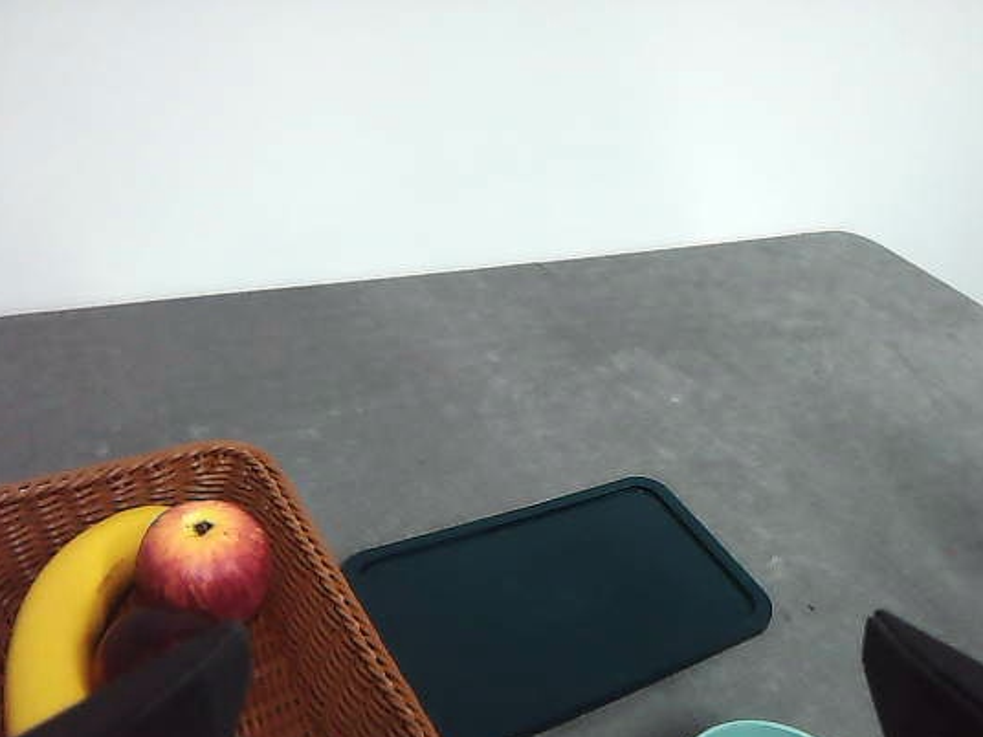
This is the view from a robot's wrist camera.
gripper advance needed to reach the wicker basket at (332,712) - 25.6 cm
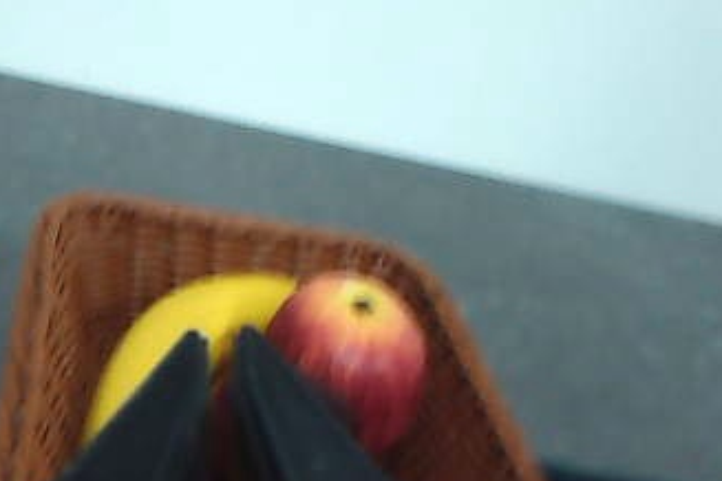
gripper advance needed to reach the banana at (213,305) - 27.5 cm
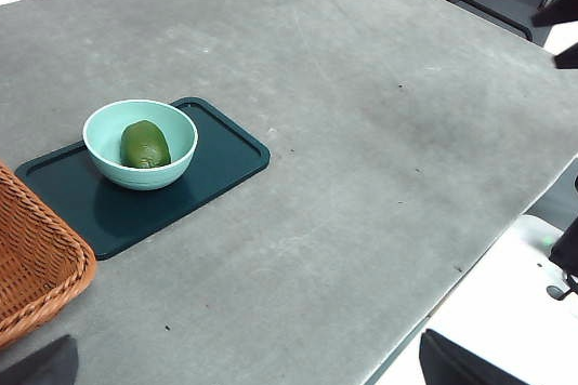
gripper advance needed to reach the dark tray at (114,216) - 39.1 cm
